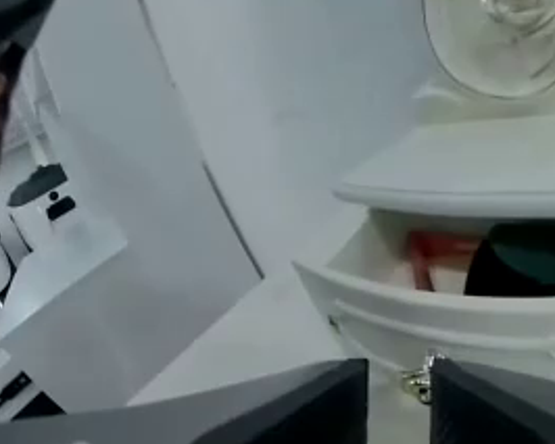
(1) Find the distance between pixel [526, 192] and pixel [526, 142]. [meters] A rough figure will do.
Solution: The distance is about 0.07 meters.
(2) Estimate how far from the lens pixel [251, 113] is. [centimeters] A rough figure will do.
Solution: Close to 56 centimeters.
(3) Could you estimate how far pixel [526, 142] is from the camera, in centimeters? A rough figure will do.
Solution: Pixel [526, 142] sits about 15 centimeters away.
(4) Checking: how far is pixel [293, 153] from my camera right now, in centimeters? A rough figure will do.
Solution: I'd estimate 52 centimeters.
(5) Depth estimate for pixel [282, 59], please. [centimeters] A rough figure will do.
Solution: About 43 centimeters from the camera.
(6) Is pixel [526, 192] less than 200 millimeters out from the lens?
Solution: yes
